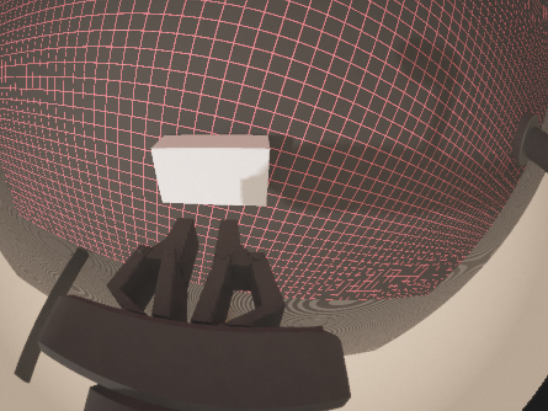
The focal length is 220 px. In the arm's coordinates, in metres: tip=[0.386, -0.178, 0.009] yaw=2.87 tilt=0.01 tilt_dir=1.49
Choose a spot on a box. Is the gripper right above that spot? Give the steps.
Box: at (212, 169)
Where the gripper would land: (219, 189)
Offset right in the picture ~ -0.005 m
Offset up in the picture ~ 0.017 m
Picture right, in the arm's axes = (cos(yaw), sin(yaw)) = (cos(2.87), sin(2.87)) = (-0.963, 0.268)
Picture up, in the arm's axes = (-sin(yaw), cos(yaw)) = (-0.268, -0.963)
Move = offset right * picture right + offset up * picture up = -0.005 * (-0.963, 0.268) + 0.017 * (-0.268, -0.963) = (0.000, -0.018) m
New position = tip + move = (0.386, -0.178) + (0.000, -0.018) = (0.386, -0.196) m
Length of the move = sqrt(0.000**2 + (-0.018)**2) = 0.018 m
Lined up (within 0.02 m)? 0.018 < 0.02, so yes
